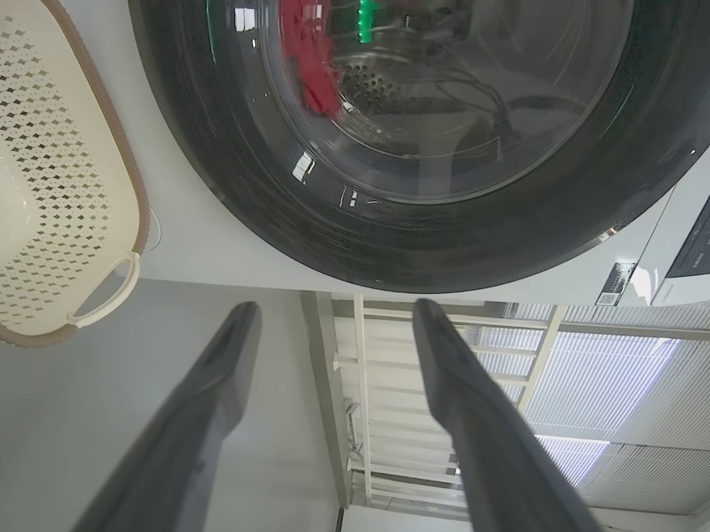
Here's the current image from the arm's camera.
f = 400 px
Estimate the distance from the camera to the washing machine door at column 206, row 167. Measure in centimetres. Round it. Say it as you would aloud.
thirty-nine centimetres
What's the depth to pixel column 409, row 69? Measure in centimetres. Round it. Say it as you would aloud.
forty-one centimetres
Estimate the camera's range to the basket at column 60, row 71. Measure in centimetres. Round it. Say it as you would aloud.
thirty-seven centimetres
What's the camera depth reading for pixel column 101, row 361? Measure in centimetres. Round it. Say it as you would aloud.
fifty-eight centimetres
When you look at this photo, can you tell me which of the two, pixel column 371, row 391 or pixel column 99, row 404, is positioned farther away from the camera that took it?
pixel column 371, row 391
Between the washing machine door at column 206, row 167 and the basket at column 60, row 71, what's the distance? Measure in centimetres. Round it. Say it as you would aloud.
seventeen centimetres
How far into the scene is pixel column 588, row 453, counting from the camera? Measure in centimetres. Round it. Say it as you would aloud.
two hundred forty-two centimetres
